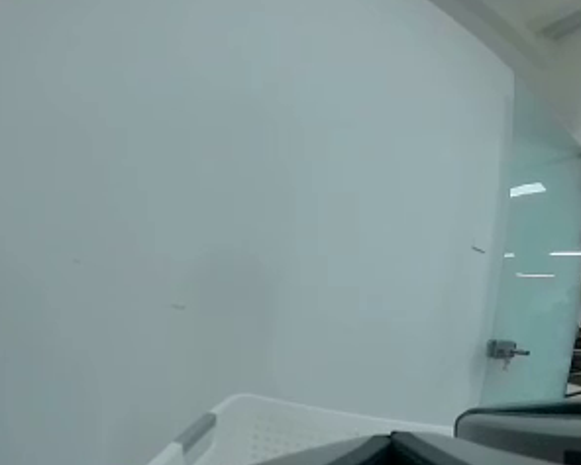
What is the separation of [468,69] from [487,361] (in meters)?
1.33

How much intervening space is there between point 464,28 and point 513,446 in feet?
5.66

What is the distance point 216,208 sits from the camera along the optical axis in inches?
32.86

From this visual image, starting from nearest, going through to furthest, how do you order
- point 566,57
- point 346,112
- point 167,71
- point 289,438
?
1. point 289,438
2. point 167,71
3. point 346,112
4. point 566,57

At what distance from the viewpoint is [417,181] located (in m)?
1.01

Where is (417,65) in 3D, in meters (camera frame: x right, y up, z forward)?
(0.457, 0.691, 1.068)

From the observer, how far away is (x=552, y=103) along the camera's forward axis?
62.49 inches

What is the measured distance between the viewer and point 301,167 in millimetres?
905

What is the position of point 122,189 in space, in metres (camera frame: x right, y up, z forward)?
(-0.434, 0.118, 0.782)

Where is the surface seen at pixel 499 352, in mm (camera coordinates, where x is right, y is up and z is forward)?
(802, -462, 896)

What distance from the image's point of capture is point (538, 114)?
120.2cm

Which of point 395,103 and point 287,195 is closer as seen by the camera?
point 287,195

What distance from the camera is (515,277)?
104.5 cm

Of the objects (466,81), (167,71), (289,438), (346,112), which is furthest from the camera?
(466,81)

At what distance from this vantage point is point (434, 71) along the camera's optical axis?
1091 mm

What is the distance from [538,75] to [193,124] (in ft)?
7.74

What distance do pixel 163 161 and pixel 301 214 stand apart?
398 millimetres

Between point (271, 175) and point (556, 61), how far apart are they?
248.5 centimetres

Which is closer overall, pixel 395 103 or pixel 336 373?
pixel 336 373

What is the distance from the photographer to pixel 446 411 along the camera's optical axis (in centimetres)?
93.6

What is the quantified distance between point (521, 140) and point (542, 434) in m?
1.56

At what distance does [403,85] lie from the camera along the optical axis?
1038 mm

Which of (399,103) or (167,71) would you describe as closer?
(167,71)
